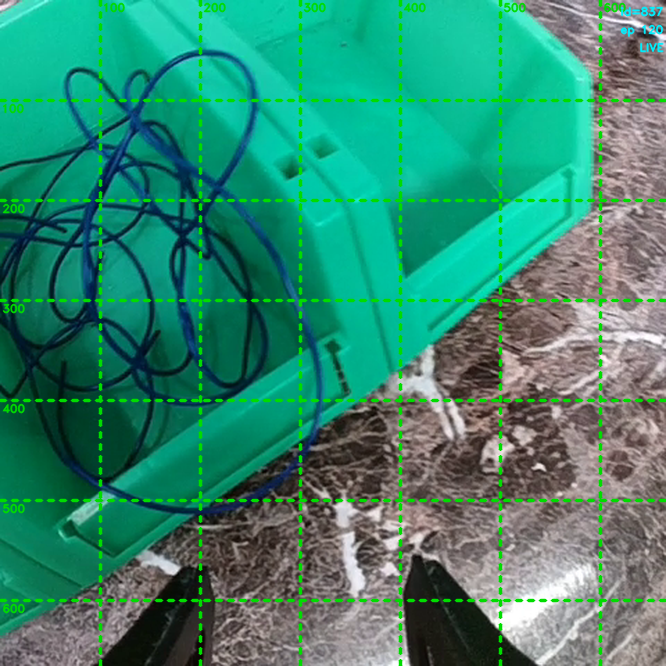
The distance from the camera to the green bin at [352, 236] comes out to 11.6 centimetres.
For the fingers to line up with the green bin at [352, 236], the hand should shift 1.1 centimetres to the right.
